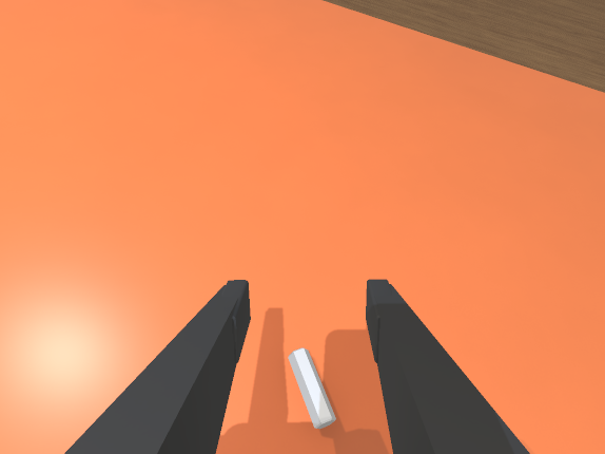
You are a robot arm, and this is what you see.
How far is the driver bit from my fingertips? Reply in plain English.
About 5.3 centimeters.

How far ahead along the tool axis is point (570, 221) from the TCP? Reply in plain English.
About 12.0 centimeters.

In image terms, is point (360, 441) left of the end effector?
No

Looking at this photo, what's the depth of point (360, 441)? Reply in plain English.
Point (360, 441) sits about 17.4 centimeters away.

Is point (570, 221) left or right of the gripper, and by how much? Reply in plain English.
Should be 15.8 centimeters to the right.

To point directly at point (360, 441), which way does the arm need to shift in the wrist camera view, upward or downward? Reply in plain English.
Nudge it down.

